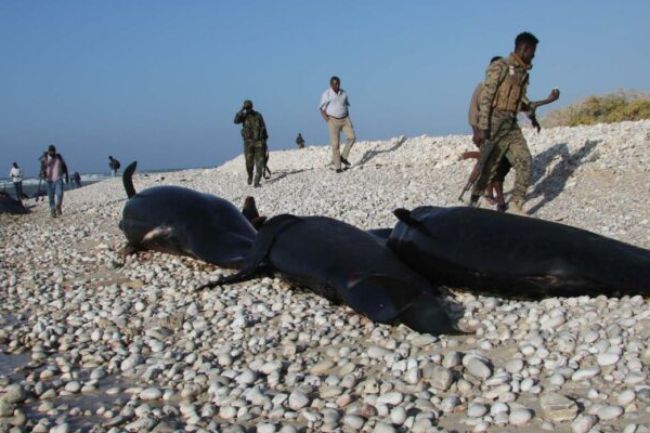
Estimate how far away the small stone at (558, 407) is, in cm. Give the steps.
Opposite edges: (539, 407), (579, 407)
Actual span ≈ 17.9 cm
Span in the image = 579 - 539 = 40 px
Focal length ≈ 640 px
Depth = focal length × actual span / span in the image = 640 × 17.9 / 40 = 286.4 cm
